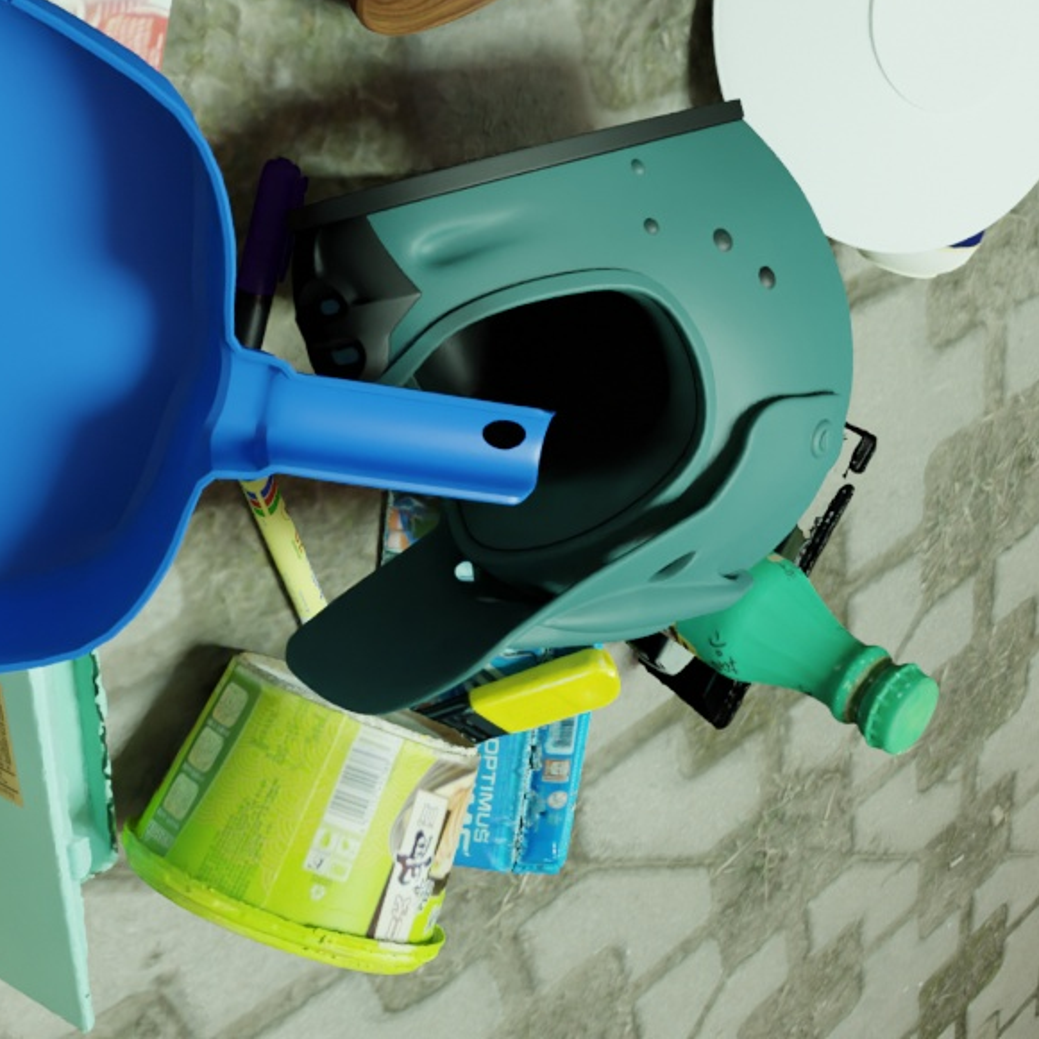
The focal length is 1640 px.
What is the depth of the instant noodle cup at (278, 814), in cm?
71.2
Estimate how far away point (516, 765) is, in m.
0.790
